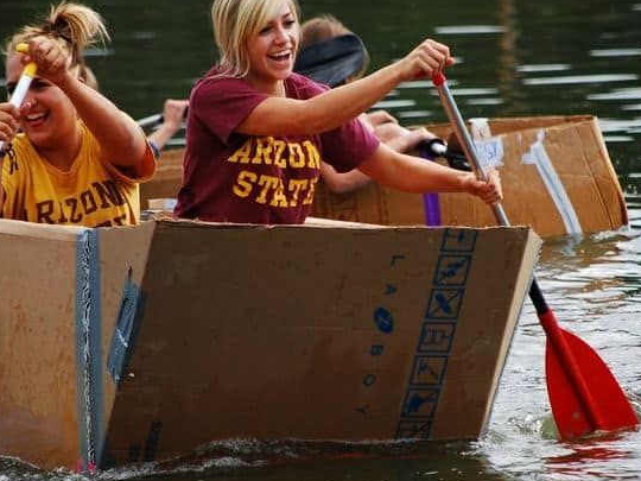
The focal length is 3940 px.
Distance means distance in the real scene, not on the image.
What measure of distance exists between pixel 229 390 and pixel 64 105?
5.64 ft

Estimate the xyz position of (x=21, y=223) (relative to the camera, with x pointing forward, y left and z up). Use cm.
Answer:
(1152, 87, 5)

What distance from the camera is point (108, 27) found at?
36.2m

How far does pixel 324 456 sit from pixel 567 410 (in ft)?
3.98

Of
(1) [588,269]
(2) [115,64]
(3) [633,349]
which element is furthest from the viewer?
(2) [115,64]

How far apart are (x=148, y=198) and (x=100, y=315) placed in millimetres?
7745

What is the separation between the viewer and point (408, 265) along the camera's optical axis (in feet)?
36.6

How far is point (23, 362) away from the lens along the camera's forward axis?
11.7 meters

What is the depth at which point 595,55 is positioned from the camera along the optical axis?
30343 mm

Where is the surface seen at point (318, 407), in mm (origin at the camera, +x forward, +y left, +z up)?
(11611, 5, -493)

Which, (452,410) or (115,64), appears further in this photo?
(115,64)

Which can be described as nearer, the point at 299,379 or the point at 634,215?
the point at 299,379

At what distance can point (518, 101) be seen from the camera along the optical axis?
1041 inches

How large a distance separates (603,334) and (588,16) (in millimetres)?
19434

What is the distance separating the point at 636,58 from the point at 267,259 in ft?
62.1

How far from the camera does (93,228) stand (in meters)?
11.1

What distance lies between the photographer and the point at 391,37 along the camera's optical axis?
111 feet

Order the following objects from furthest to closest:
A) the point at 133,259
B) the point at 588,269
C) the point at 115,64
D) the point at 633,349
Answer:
the point at 115,64 > the point at 588,269 > the point at 633,349 > the point at 133,259

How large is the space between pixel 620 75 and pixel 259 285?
17455 millimetres

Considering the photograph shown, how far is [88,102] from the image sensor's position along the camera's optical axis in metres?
12.3

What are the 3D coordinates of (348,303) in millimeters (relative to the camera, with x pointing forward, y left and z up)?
(11189, -79, -178)

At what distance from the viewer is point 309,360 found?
11.3 meters

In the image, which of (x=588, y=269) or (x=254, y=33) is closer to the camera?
(x=254, y=33)
